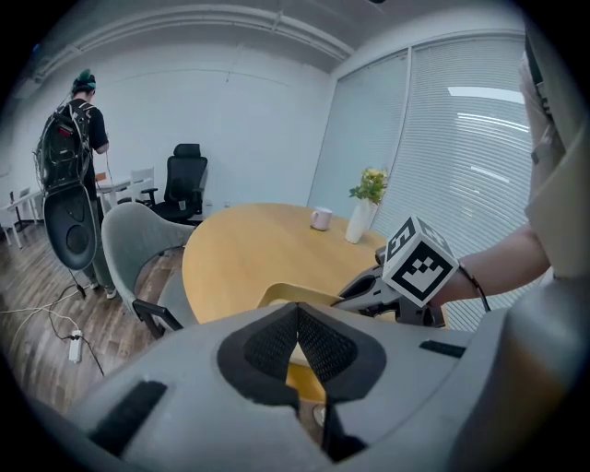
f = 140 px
Operator: Compute the depth of point x=179, y=154 in camera coordinates.
Robot: Approx. 1.27m.
Operator: Point x=411, y=252 to point x=179, y=154, how far?
Robot: Approx. 2.18m.
Operator: What depth would a depth sensor at the camera report for point x=190, y=262?
Robot: Approx. 0.28m.
Operator: Can you tell me which is farther away, point x=359, y=135 or point x=202, y=128?
Robot: Point x=202, y=128.
Operator: Would you say point x=411, y=252 lies more than 0.06m from where the camera is?
Robot: Yes.
Operator: What is the distance between the camera and point x=294, y=190?
Robot: Approx. 2.00m.
